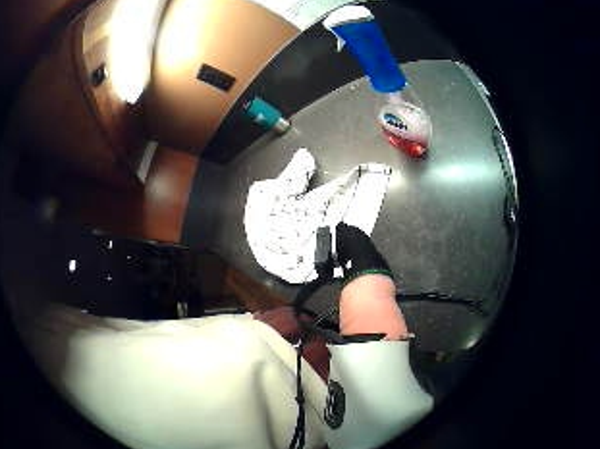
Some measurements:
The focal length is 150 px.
Measure point (240,228) to point (355,191), straight line. (in centimetres) No need to be exact. Answer: 46 cm
Measure point (184,212) to point (228,116), straight line. (in centimetres) No need to be exact. Answer: 61 cm
Measure point (367,101) to point (282,105), straight line. (in centimetres) No need to be exact. Answer: 29 cm
From this vantage point, how far off is point (355,191) in centimetres? No need to be exact. Answer: 31 cm
Give the depth of point (367,101) relative to the camera. (in centimetres) No need to be exact. Answer: 30 cm
checking depth order, point (184,212) or point (228,116) nearer the camera? Answer: point (228,116)
Check if point (282,105) is closer to camera than point (240,228). (yes/no) Answer: yes
